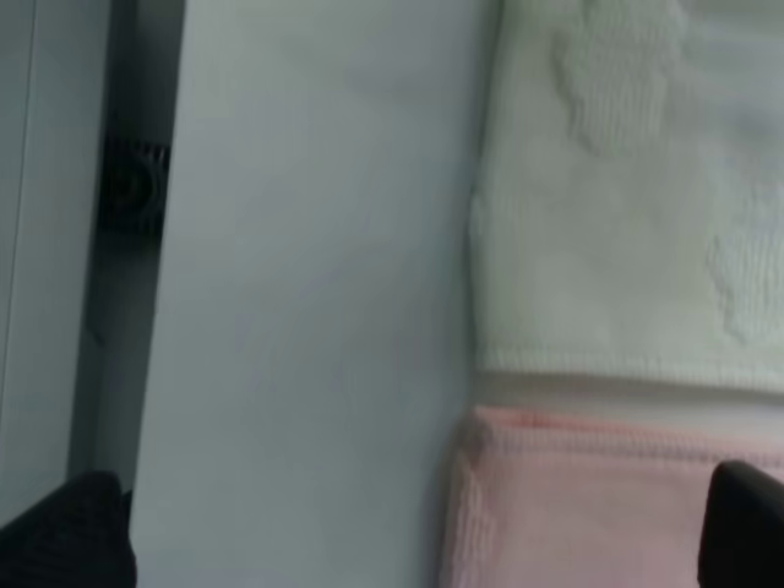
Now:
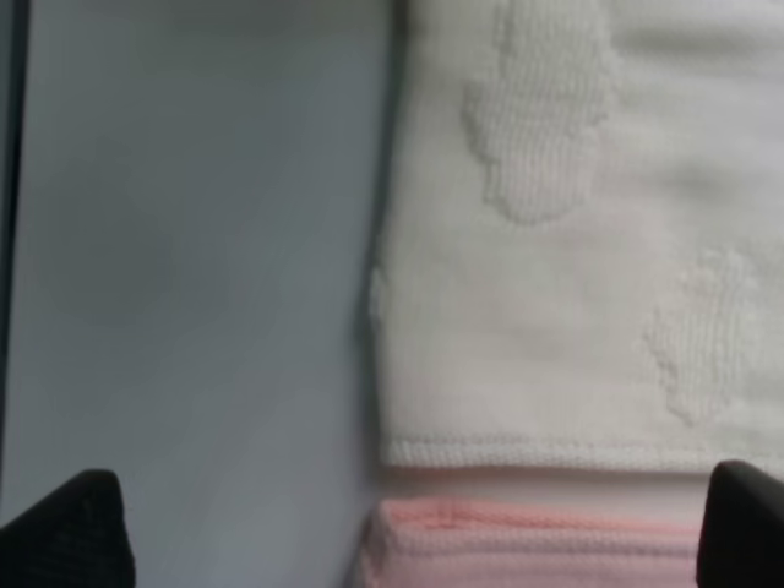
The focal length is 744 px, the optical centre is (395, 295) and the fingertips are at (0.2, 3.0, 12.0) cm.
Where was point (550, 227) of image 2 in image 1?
[624, 159]
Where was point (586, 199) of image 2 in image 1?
[655, 136]
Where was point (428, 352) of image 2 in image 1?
[519, 270]
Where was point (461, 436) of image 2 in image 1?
[546, 347]
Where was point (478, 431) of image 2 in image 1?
[561, 343]
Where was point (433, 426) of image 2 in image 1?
[522, 337]
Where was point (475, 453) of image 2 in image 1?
[559, 362]
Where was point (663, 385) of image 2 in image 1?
[721, 307]
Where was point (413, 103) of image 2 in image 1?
[509, 49]
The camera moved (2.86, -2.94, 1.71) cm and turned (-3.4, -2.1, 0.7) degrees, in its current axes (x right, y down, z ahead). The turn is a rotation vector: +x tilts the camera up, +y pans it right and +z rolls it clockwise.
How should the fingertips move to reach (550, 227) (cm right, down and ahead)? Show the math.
Same point in image 1: (624, 159)
Lens distortion: small
Corrected for the turn = (624, 159) rotated by (3.4, 2.1, -0.7) degrees = (655, 108)
Disparity in y = 108 - 227 = -119 px
Pixels from centre = 108 - 295 = -187 px
Depth = (focal length · move down - pixels from centre · move ahead) / disparity = (744 · (-2.94) - (-187) · 1.71) / (-119) = (-2187.36 - (-319.77)) / (-119) = -1867.59 / (-119) = 15.7 cm
Right of the camera = (x - centre x) · depth / focal length = (550 - 395) · 15.7 / 744 = 3.3 cm
Down from the camera = (y - centre y) · depth / focal length = (227 - 295) · 15.7 / 744 = -1.4 cm
From the fingertips = (right, down, depth) - fingertips = (3.3, -1.4, 15.7) - (0.2, 3.0, 12.0) = (3.1, -4.4, 3.7) cm
Is that point where the fingertips would close? no
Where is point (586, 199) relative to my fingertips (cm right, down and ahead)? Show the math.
Same point in image 1: (655, 136)
Lens distortion: small
Corrected for the turn = (655, 136) rotated by (3.4, 2.1, -0.7) degrees = (688, 83)
Disparity in y = 83 - 199 = -116 px
Pixels from centre = 83 - 295 = -212 px
Depth = (focal length · move down - pixels from centre · move ahead) / disparity = (744 · (-2.94) - (-212) · 1.71) / (-116) = (-2187.36 - (-362.52)) / (-116) = -1824.84 / (-116) = 15.7 cm
Right of the camera = (x - centre x) · depth / focal length = (586 - 395) · 15.7 / 744 = 4.0 cm
Down from the camera = (y - centre y) · depth / focal length = (199 - 295) · 15.7 / 744 = -2.0 cm
From the fingertips = (right, down, depth) - fingertips = (4.0, -2.0, 15.7) - (0.2, 3.0, 12.0) = (3.8, -5.0, 3.7) cm
Is that point where the fingertips would close? no
